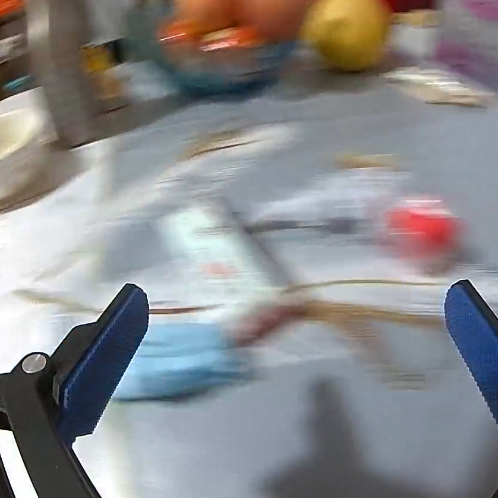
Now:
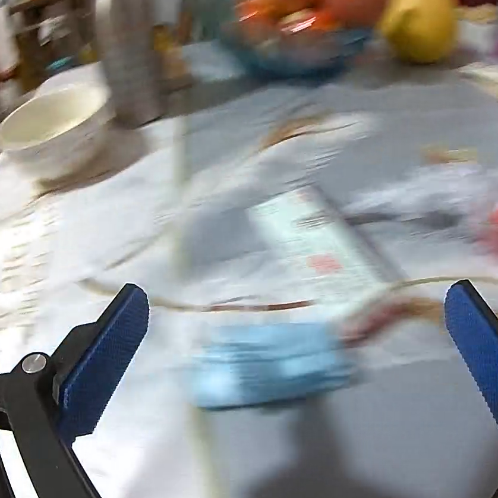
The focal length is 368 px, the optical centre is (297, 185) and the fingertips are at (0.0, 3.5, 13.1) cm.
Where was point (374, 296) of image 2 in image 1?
[263, 299]
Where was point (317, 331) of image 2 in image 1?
[210, 332]
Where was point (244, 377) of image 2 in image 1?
[145, 373]
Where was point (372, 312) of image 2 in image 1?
[262, 314]
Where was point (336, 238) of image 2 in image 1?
[233, 246]
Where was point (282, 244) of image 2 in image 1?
[184, 253]
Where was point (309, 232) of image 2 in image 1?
[210, 241]
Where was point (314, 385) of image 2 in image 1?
[205, 380]
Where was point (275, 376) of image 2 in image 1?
[166, 370]
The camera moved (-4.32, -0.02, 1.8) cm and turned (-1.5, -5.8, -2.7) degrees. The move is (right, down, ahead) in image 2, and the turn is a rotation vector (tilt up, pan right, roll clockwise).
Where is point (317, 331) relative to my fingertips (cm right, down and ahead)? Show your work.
Match in image 1: (210, 332)
Lens distortion: too large to triangulate
Depth ~ 16.9 cm
Right of the camera ~ 1.0 cm
Down from the camera ~ 7.1 cm
Offset = (right, down, depth) - fingertips = (1.0, 7.1, 16.9) - (0.0, 3.5, 13.1) = (1.0, 3.6, 3.8) cm
Would the fingertips close on that exact spot? no
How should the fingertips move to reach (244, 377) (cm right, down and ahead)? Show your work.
Match in image 1: (145, 373)
Lens distortion: too large to triangulate
Depth ~ 14.2 cm
Right of the camera ~ -2.3 cm
Down from the camera ~ 8.3 cm
Offset = (right, down, depth) - fingertips = (-2.3, 8.3, 14.2) - (0.0, 3.5, 13.1) = (-2.3, 4.8, 1.1) cm
Would the fingertips close on that exact spot? no
